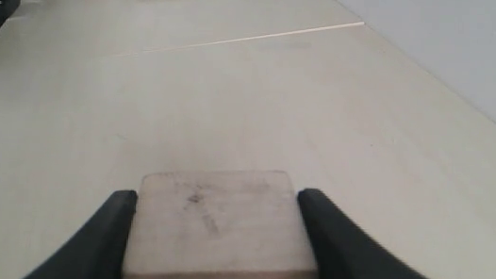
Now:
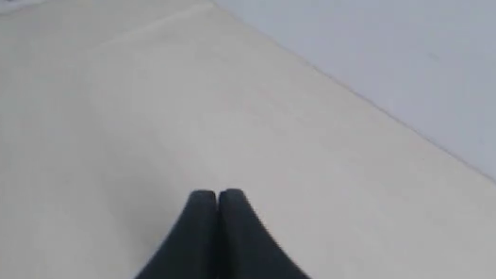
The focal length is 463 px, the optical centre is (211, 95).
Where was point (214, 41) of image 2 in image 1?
[354, 59]
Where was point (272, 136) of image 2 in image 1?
[400, 174]
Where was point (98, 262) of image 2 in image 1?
hidden
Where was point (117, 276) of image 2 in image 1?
hidden
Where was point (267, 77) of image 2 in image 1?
[411, 108]
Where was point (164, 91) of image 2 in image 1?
[275, 93]
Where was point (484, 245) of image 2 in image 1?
out of view
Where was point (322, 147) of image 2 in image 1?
[472, 208]
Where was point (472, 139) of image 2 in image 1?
out of view
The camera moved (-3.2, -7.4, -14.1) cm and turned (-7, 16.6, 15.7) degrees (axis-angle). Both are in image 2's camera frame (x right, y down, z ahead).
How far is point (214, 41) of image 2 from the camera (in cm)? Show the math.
In image 1: (354, 59)
Lens distortion: small
With the camera's turn undone = (354, 59) rotated by (7, -16.6, -15.7) degrees = (196, -15)
Parallax in y = -15 - 41 = -56 px
Pixels from centre = -15 - 95 = -110 px
Depth = (focal length * move down - pixels from centre * move ahead) / parallax = (463 * (-7.4) - (-110) * (-14.1)) / (-56) = (-3426.2 - 1551) / (-56) = -4977.2 / (-56) = 88.9 cm
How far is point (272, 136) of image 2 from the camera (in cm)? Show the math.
In image 1: (400, 174)
Lens distortion: small
With the camera's turn undone = (400, 174) rotated by (7, -16.6, -15.7) degrees = (262, 81)
Parallax in y = 81 - 136 = -55 px
Pixels from centre = 81 - 95 = -14 px
Depth = (focal length * move down - pixels from centre * move ahead) / parallax = (463 * (-7.4) - (-14) * (-14.1)) / (-55) = (-3426.2 - 197.4) / (-55) = -3623.6 / (-55) = 65.9 cm
